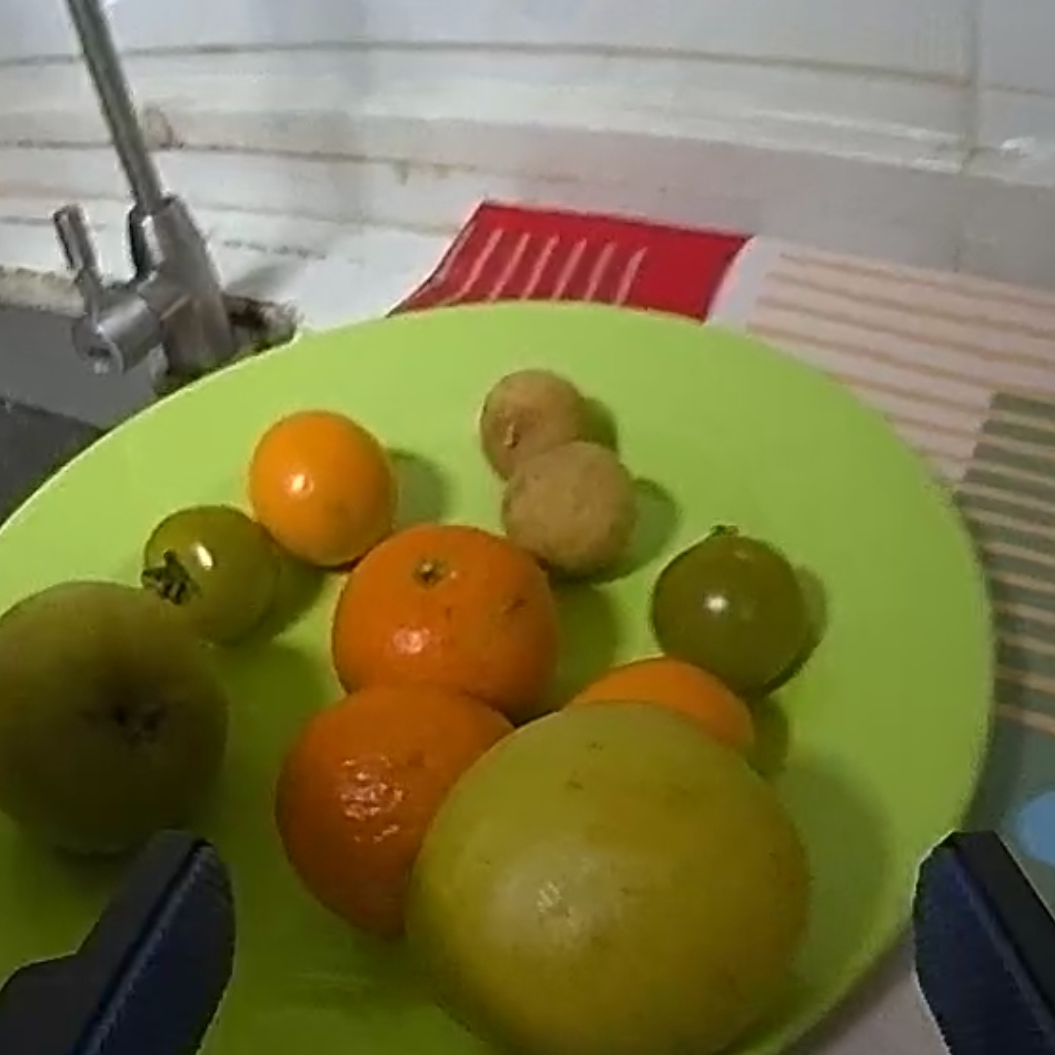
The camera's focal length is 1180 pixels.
- Quick check: width of the large yellow-green fruit @ (614, 886) in m? Tell me briefly.
- Approximately 0.049 m.
- How far into the scene is the large yellow-green fruit @ (614, 886), counting from the camera in m? Answer in a sentence.
- That's 0.130 m.
